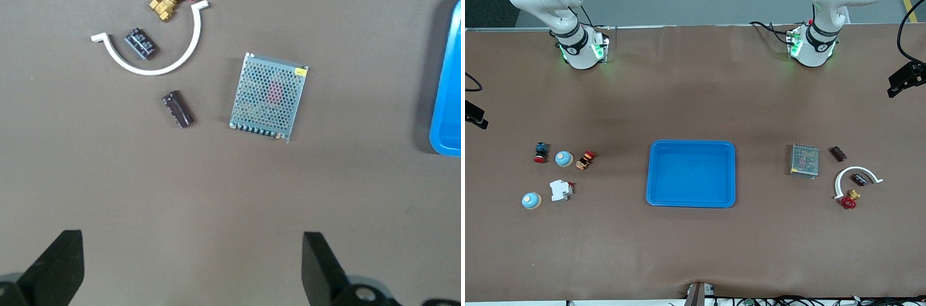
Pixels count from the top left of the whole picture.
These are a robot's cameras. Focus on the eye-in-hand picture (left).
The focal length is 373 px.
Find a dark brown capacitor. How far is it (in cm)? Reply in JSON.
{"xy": [176, 108], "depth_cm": 62.2}
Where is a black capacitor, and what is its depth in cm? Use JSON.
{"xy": [140, 43], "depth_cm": 59.8}
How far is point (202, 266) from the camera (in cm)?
69.3
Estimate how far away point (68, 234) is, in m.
0.143
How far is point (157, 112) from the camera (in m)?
0.645
